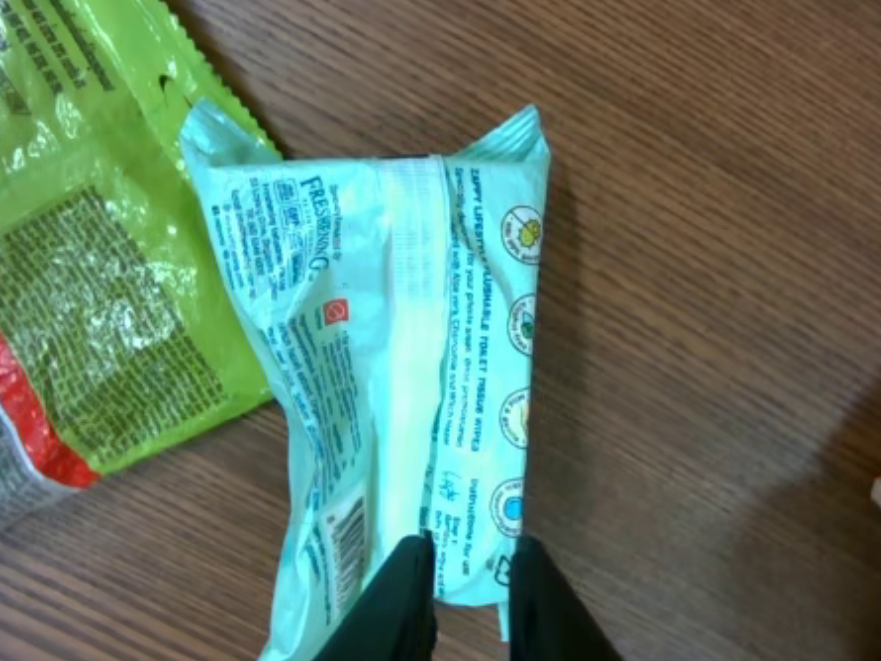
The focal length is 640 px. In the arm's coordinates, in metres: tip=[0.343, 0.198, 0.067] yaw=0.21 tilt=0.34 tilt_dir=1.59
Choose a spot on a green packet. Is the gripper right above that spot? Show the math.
Green packet: at (48, 351)
Going straight down, the gripper lands at: (458, 478)
Error right in the picture: about -0.096 m
Error up in the picture: about 0.025 m
Picture right, in the arm's axes = (cos(yaw), sin(yaw)) = (cos(0.21), sin(0.21)) = (0.978, 0.208)
Picture up, in the arm's axes = (-sin(yaw), cos(yaw)) = (-0.208, 0.978)
Move = error right * picture right + error up * picture up = -0.096 * (0.978, 0.208) + 0.025 * (-0.208, 0.978) = (-0.099, 0.004) m
New position = tip + move = (0.343, 0.198) + (-0.099, 0.004) = (0.244, 0.202) m
Distance to move = sqrt((-0.099)^2 + 0.004^2) = 0.099 m
Lined up (within 0.02 m)? 0.099 >= 0.02, so no
